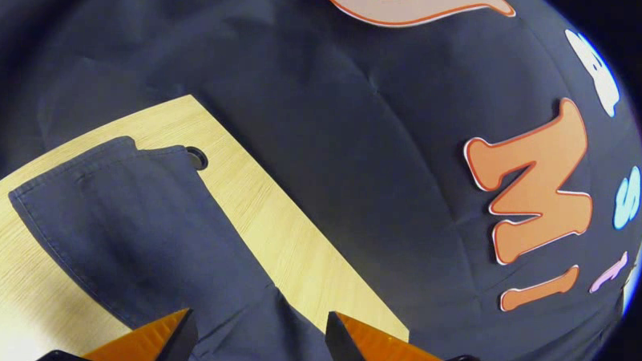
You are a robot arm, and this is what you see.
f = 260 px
Not the pixel distance, the real one: how far is the surface at 119,250 from the black cloth wall located at 361,157, in cm? Tell me briefly. Looks like 47.6 cm.
What is the Euclidean distance between the surface at 60,105 and the surface at 98,266, in cm? Tell me briefly. Straight line: 58.8 cm.
What depth does the camera see the black cloth wall located at 361,157 at, in cm? Tell me briefly. Approximately 54.1 cm.
Depth-wise, which is further back, the surface at 437,266 or the surface at 245,91? Tell me briefly. The surface at 437,266 is further.
